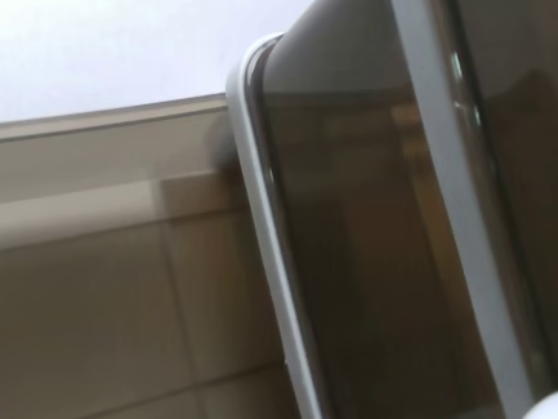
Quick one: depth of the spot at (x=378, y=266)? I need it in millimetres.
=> about 200 millimetres
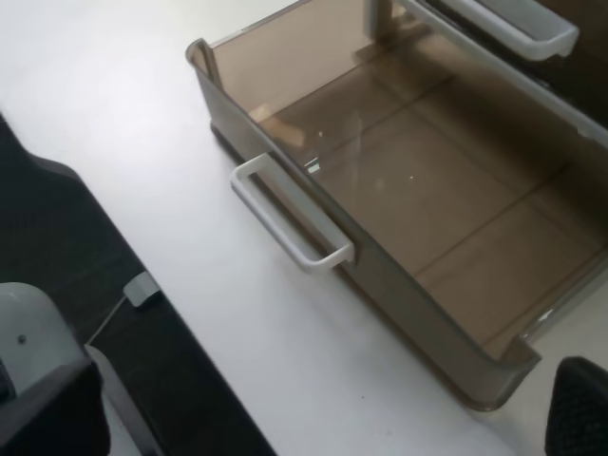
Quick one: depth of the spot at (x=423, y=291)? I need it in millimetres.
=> about 300 millimetres
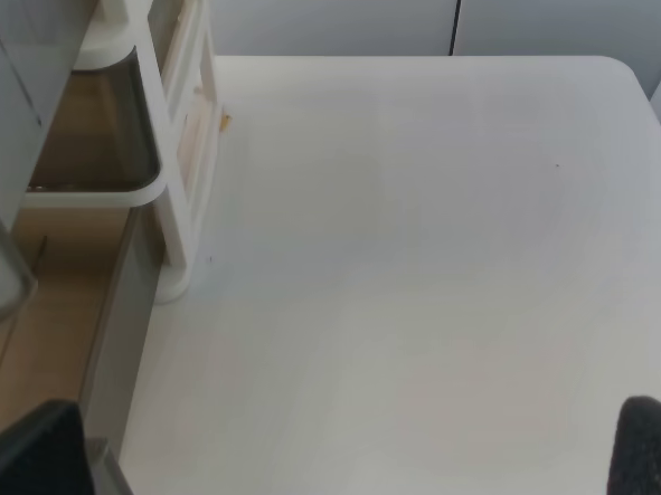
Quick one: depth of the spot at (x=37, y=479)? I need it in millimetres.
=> about 92 millimetres
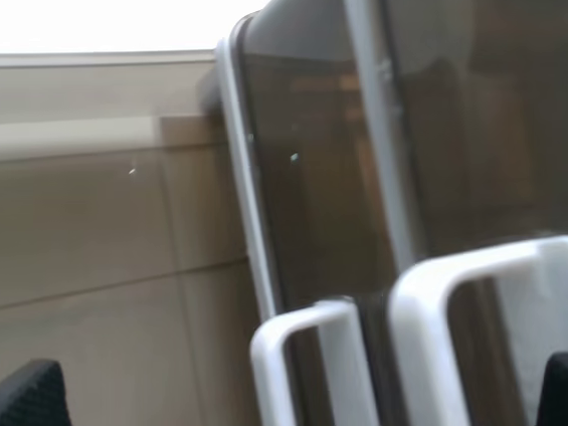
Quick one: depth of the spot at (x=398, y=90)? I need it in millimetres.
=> about 174 millimetres
